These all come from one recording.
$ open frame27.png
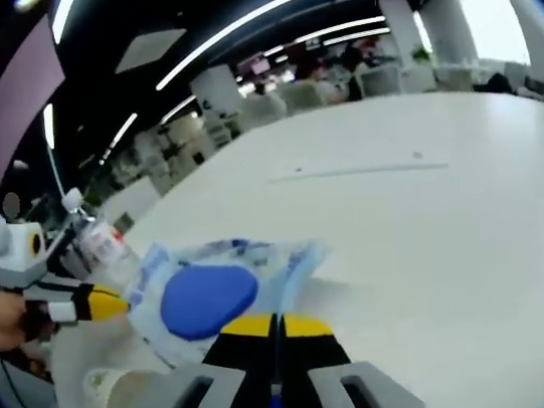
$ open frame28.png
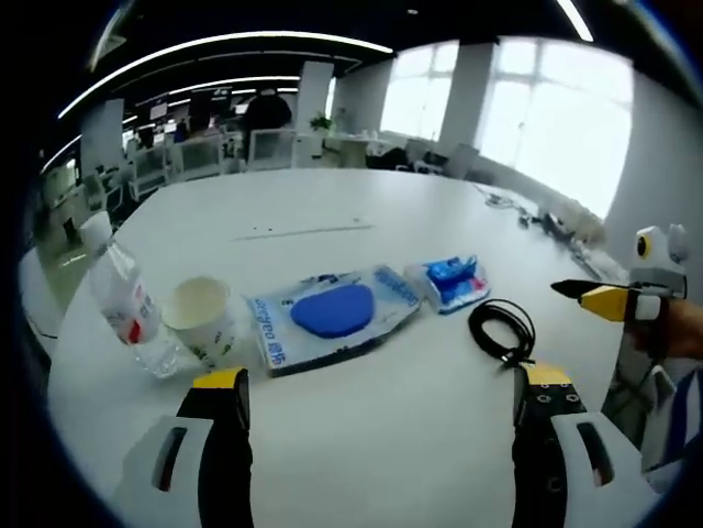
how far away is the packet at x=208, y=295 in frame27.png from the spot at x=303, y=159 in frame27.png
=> approx. 31.8 centimetres
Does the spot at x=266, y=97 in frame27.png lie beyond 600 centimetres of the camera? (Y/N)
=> N
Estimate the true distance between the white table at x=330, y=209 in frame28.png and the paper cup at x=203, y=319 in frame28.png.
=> approx. 45.6 centimetres
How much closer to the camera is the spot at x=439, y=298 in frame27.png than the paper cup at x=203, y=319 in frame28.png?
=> 4.9 centimetres
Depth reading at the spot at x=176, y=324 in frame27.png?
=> approx. 14.2 centimetres
